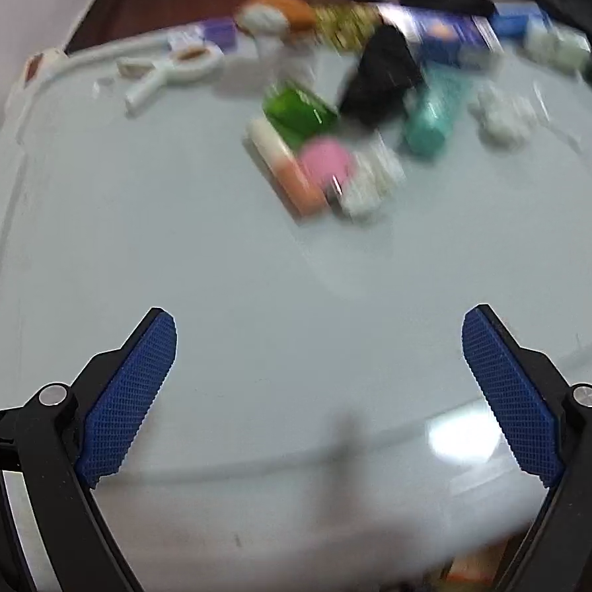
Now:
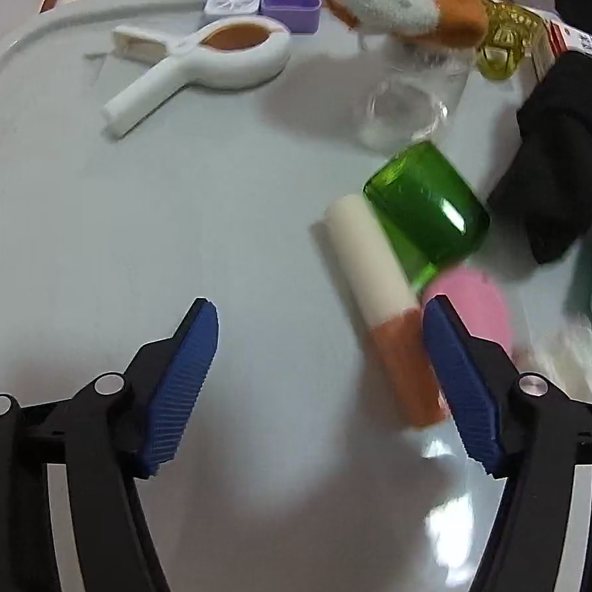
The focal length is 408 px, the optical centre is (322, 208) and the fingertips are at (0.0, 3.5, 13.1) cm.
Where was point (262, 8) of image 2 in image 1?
[203, 37]
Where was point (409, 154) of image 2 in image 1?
[287, 92]
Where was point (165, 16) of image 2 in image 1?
[143, 52]
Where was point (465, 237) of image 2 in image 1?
[322, 125]
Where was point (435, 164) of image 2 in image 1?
[302, 94]
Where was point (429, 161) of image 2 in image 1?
[298, 93]
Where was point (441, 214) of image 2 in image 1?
[305, 116]
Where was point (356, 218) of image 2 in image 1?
[260, 126]
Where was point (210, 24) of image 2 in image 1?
[175, 50]
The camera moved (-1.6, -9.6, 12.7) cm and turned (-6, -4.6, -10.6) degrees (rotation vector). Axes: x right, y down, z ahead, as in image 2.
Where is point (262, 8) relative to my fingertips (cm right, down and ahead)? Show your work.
Match in image 1: (203, 37)
Lens distortion: too large to triangulate
Depth ~ 19.2 cm
Right of the camera ~ -3.1 cm
Down from the camera ~ -10.3 cm
From the fingertips = (right, down, depth) - fingertips = (-3.1, -10.3, 19.2) - (0.0, 3.5, 13.1) = (-3.1, -13.8, 6.1) cm
Between the fingers? no
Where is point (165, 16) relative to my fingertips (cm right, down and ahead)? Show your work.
Match in image 1: (143, 52)
Lens distortion: too large to triangulate
Depth ~ 20.3 cm
Right of the camera ~ -9.0 cm
Down from the camera ~ -11.0 cm
From the fingertips = (right, down, depth) - fingertips = (-9.0, -11.0, 20.3) - (0.0, 3.5, 13.1) = (-9.0, -14.5, 7.2) cm
Between the fingers? no
